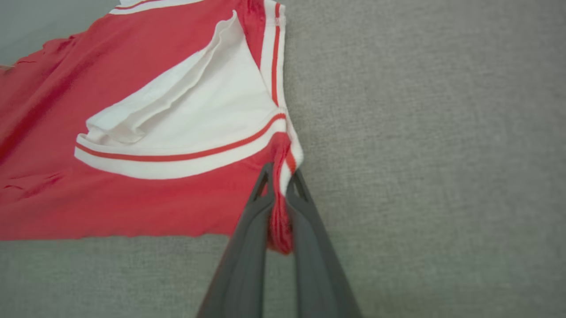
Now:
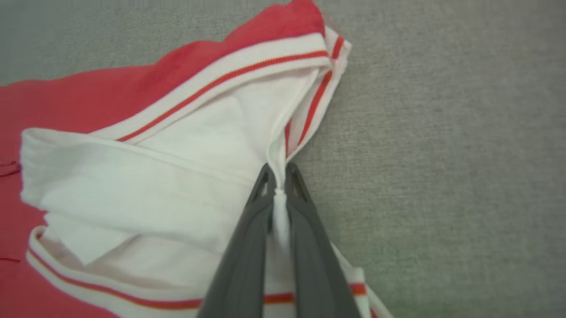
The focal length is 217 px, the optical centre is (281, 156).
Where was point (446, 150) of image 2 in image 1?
[349, 75]
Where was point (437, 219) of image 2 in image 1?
[342, 117]
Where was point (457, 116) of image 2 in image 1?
[357, 55]
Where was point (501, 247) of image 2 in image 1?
[385, 129]
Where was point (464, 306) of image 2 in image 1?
[360, 167]
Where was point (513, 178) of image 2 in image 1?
[394, 86]
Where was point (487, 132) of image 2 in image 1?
[377, 61]
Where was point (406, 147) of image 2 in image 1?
[323, 77]
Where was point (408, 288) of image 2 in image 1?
[323, 160]
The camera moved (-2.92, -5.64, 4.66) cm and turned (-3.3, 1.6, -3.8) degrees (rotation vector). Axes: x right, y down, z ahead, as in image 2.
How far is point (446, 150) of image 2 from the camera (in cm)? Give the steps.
Match in image 1: (349, 75)
Lens distortion: small
Without the rotation = (349, 75) rotated by (3.3, -1.6, 3.8) degrees = (350, 66)
Disparity in x = 350 − 446 = -96 px
Pixels from centre = 350 − 281 = 69 px
Depth = (focal length × move right − pixels from centre × move ahead) / disparity = (217 × (-2.92) − 69 × 4.66) / (-96) = (-633.64 − 321.54) / (-96) = -955.18 / (-96) = 9.9 cm
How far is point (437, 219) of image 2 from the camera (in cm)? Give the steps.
Match in image 1: (342, 117)
Lens distortion: small
Without the rotation = (342, 117) rotated by (3.3, -1.6, 3.8) degrees = (339, 108)
Disparity in y = 108 − 219 = -111 px
Pixels from centre = 108 − 156 = -48 px
Depth = (focal length × move down − pixels from centre × move ahead) / disparity = (217 × (-5.64) − (-48) × 4.66) / (-111) = (-1223.88 − (-223.68)) / (-111) = -1000.2 / (-111) = 9.0 cm
